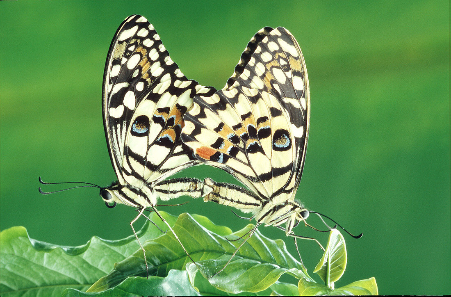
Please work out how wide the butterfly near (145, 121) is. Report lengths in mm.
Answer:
69 millimeters, roughly.
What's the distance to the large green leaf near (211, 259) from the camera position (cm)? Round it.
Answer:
Its depth is about 14 centimeters.
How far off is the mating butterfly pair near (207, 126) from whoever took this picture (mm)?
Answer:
The depth is 143 millimeters.
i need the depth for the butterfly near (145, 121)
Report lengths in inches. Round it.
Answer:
Roughly 6 inches.
